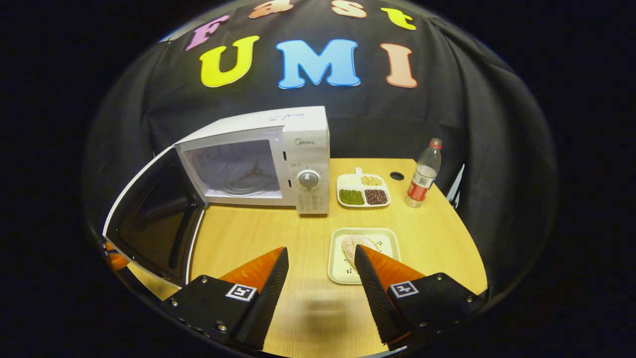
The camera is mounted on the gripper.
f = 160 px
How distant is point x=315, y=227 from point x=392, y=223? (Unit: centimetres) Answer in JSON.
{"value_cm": 20.1}
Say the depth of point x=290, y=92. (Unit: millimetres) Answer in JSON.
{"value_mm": 533}
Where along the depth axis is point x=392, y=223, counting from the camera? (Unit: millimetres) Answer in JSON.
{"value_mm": 367}
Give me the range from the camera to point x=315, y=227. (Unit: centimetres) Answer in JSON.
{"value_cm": 37.4}
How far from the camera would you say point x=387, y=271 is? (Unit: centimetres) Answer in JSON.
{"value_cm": 9.3}
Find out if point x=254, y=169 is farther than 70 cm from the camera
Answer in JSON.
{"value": false}
